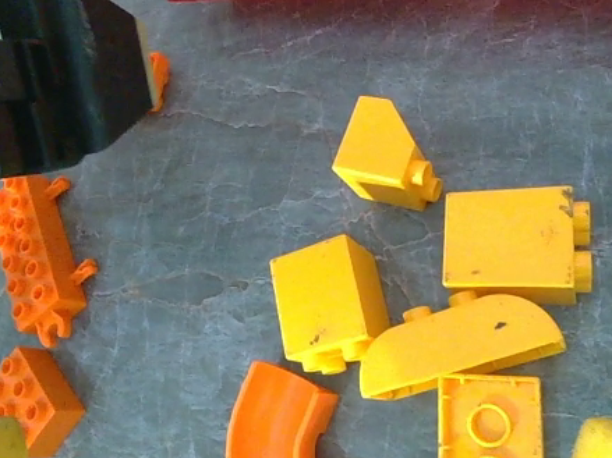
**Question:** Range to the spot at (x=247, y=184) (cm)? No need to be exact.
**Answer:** Estimated at 26 centimetres.

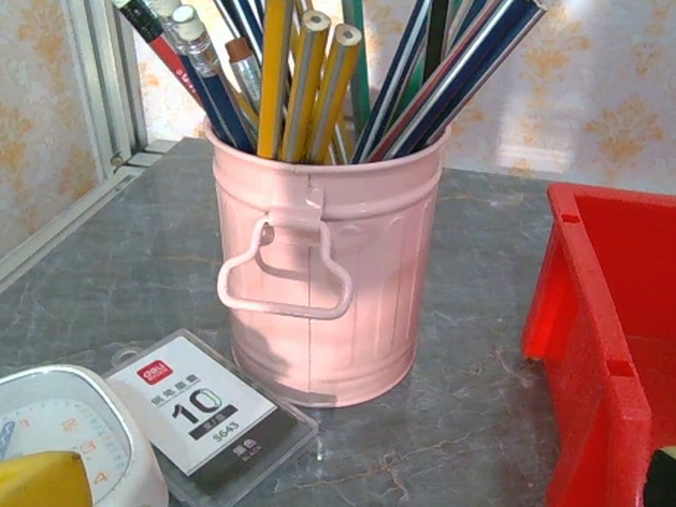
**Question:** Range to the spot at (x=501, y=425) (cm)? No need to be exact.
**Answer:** Estimated at 25 centimetres.

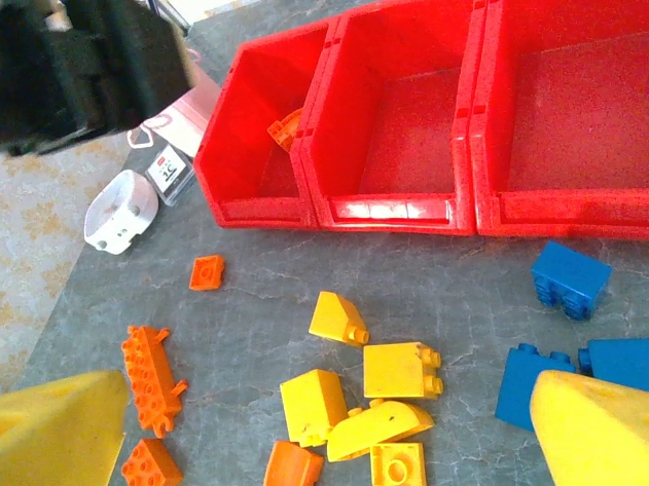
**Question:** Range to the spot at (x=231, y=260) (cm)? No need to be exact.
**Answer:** Estimated at 40 centimetres.

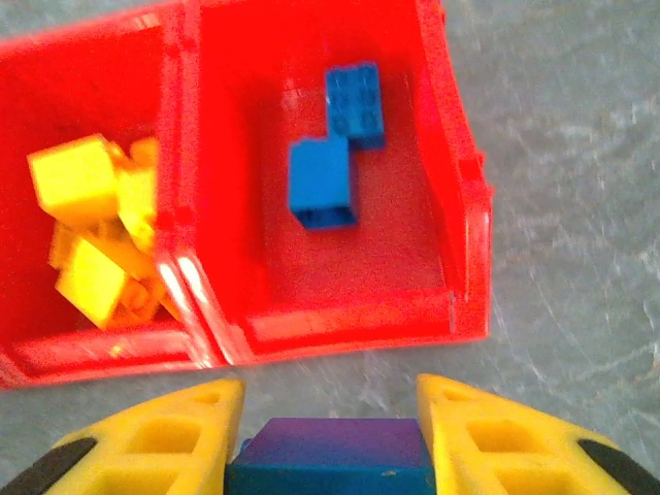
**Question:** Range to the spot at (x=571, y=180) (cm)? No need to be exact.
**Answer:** Estimated at 22 centimetres.

